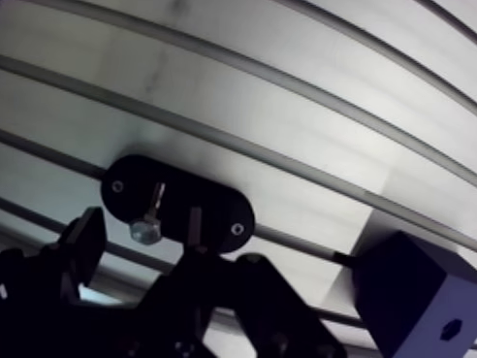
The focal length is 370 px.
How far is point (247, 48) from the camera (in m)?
0.218
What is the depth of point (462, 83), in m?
0.224
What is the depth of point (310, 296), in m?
0.271
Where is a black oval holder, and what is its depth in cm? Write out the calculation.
Pixel: (219, 211)
Edge pixels: (102, 177), (252, 232)
Size in pixels = √((252 - 102)² + (232 - 177)²) = 160 px
True size ≈ 10.4 cm
Depth = focal length · true size / size in pixels = 370 · 10.4 / 160 = 24.1 cm
